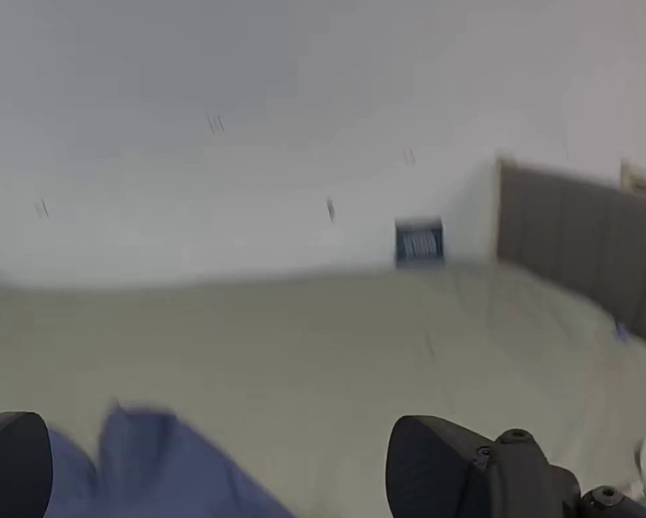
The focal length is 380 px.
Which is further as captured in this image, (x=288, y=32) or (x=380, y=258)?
(x=380, y=258)

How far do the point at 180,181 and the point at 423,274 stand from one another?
0.789 m

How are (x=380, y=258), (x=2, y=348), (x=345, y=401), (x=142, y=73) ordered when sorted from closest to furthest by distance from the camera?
(x=345, y=401), (x=2, y=348), (x=142, y=73), (x=380, y=258)

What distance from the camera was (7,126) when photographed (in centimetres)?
89.1

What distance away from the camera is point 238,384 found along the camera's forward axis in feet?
2.015

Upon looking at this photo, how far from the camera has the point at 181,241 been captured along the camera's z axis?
3.725ft

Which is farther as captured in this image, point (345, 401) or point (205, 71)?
point (205, 71)

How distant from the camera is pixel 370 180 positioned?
3.942ft

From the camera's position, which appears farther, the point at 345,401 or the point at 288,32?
the point at 288,32

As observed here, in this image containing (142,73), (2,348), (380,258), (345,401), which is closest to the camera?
(345,401)

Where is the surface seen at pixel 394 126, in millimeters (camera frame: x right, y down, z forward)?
(243, -417, 1165)

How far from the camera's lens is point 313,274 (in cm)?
113.5

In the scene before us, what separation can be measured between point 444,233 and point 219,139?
32.36 inches

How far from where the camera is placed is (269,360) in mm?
688

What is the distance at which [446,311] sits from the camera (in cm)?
86.7

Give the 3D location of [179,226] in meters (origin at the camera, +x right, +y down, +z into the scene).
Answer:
(-0.449, -0.103, 1.120)

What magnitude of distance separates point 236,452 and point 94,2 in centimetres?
128.8

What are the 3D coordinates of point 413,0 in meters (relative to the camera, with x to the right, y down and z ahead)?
(0.350, -0.832, 1.048)

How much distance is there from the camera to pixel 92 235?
3.506 feet

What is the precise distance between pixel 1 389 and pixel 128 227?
69.4 cm

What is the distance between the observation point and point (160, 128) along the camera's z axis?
1020 millimetres

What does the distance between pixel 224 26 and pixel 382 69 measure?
0.511 m

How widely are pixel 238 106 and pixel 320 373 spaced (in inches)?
31.89
